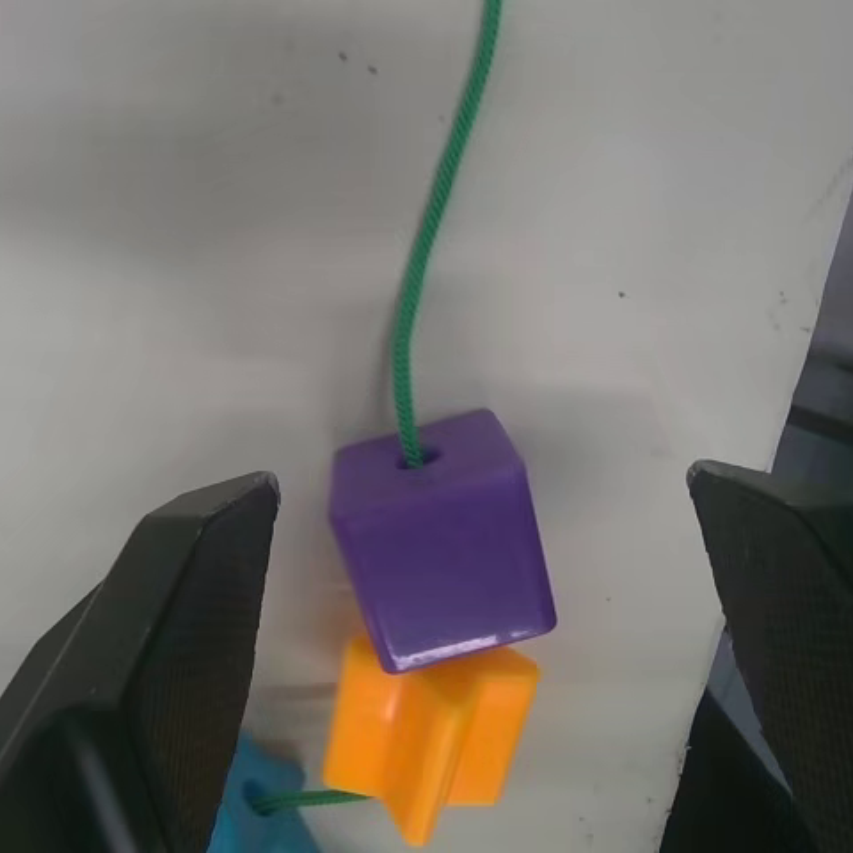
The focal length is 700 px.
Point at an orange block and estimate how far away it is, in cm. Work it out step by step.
Position in the image: (427, 729)
Opposite edges: (330, 721), (513, 757)
Apparent size = √((513 − 330)² + (757 − 721)²) = 187 px
Physical size ≈ 3.3 cm
Distance from the camera = focal length × physical size ÷ apparent size = 700 × 3.3 ÷ 187 = 12.4 cm
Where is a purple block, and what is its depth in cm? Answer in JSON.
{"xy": [438, 542], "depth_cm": 10.2}
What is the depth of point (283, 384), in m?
0.12
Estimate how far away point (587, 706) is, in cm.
14.9
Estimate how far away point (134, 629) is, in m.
0.06
